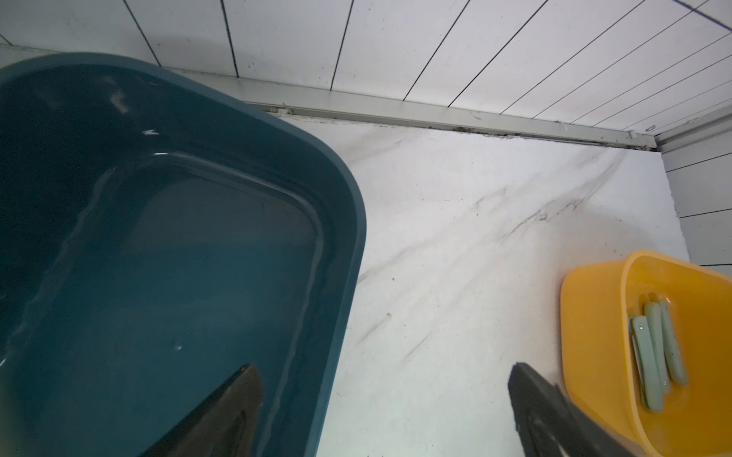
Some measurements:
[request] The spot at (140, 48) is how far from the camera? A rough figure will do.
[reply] 7 inches or so.
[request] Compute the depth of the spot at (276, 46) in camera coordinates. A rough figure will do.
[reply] Its depth is about 8 inches.
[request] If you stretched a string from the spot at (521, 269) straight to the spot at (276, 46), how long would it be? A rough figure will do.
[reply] Around 11 inches, point to point.
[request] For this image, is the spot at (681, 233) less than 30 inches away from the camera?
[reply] Yes.
